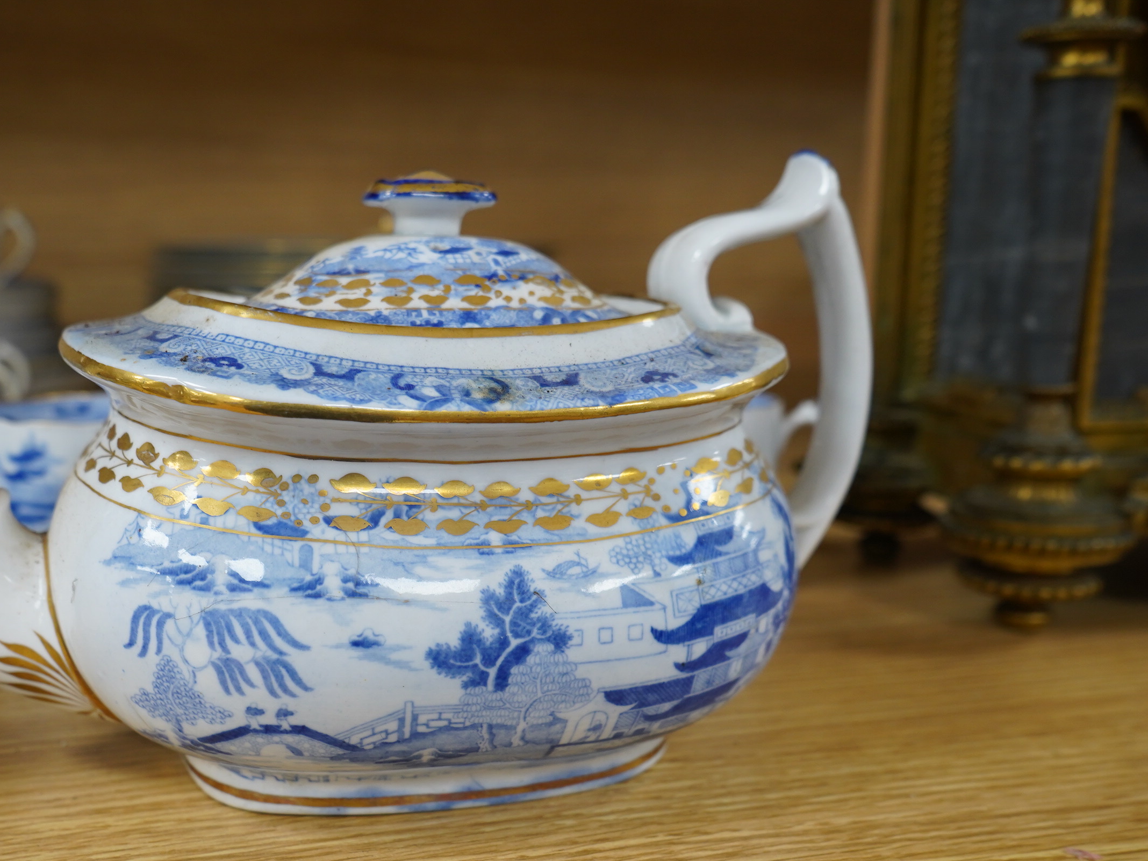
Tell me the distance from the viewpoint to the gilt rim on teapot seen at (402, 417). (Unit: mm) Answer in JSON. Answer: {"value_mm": 369}
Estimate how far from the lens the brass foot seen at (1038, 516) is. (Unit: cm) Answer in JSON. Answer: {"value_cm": 53.0}
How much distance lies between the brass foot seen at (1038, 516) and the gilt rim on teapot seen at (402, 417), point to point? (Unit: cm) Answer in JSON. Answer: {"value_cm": 25.1}
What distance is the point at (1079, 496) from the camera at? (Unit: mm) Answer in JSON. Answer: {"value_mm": 533}
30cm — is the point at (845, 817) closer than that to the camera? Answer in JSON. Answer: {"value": false}
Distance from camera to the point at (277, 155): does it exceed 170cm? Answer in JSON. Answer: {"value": false}
